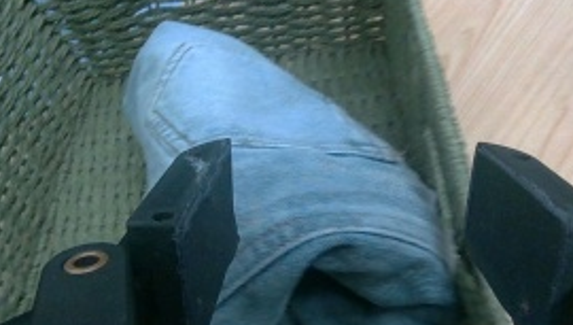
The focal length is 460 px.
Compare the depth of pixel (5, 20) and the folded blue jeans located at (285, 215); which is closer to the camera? The folded blue jeans located at (285, 215), by the look of it.
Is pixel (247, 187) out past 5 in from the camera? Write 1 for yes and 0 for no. 1
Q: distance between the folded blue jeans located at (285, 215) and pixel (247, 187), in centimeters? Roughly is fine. Estimated: 2 cm.
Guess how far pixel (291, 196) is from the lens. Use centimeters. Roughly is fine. Its depth is about 15 cm.
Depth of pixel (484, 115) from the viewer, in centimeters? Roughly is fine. That's 31 cm.
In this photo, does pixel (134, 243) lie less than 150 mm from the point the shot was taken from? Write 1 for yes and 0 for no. 1
